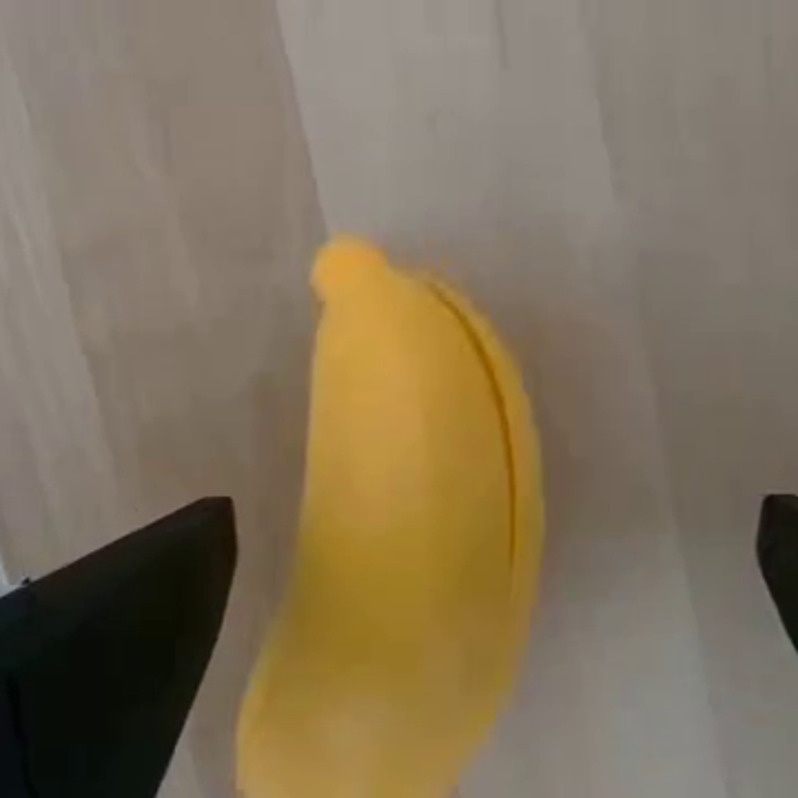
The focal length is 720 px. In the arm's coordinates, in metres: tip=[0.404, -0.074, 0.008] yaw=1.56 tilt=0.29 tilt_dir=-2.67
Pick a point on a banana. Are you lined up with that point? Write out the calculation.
Banana: pixel (391, 655)
Spot straight below the gripper: (496, 524)
Offset right in the picture ≈ -0.013 m
Offset up in the picture ≈ -0.014 m
Picture right, in the arm's axes = (cos(yaw), sin(yaw)) = (cos(1.56), sin(1.56)) = (0.011, 1.000)
Picture up, in the arm's axes = (-sin(yaw), cos(yaw)) = (-1.000, 0.011)
Move = offset right * picture right + offset up * picture up = -0.013 * (0.011, 1.000) + (-0.014) * (-1.000, 0.011) = (0.014, -0.013) m
New position = tip + move = (0.404, -0.074) + (0.014, -0.013) = (0.418, -0.087) m
Distance to move = sqrt(0.014^2 + (-0.013)^2) = 0.019 m
Lined up (within 0.02 m)? 0.019 < 0.02, so yes
